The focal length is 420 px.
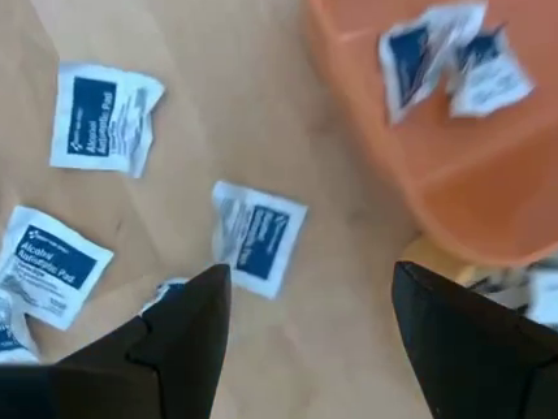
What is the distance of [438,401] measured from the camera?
0.083 m

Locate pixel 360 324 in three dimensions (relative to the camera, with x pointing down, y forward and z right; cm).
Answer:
(6.0, 22.1, 4.3)

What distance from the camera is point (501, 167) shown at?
20.4cm

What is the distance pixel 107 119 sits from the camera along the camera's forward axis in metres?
0.193

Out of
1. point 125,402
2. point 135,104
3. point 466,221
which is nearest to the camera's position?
point 125,402

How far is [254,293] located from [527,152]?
15.1cm

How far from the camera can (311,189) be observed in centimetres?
20.7

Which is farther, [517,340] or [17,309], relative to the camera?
[17,309]

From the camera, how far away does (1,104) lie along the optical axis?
0.188 meters

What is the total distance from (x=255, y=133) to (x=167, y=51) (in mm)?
55

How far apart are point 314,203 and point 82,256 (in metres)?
0.116

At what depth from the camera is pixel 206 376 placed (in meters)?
0.081

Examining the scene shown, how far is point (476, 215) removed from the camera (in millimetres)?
173

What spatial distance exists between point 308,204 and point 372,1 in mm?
99

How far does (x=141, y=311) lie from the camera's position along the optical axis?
0.210m

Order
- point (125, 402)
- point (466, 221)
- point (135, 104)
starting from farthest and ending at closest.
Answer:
1. point (135, 104)
2. point (466, 221)
3. point (125, 402)

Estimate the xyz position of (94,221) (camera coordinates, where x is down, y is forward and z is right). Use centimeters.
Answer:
(0.6, 20.1, -9.0)

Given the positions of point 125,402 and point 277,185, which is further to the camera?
point 277,185

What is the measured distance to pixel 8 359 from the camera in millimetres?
207

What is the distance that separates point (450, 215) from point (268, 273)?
3.54 inches

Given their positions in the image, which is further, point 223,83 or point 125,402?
point 223,83

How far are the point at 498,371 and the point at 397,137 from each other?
0.153 metres

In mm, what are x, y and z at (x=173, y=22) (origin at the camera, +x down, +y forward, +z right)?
(-85, 190, -48)
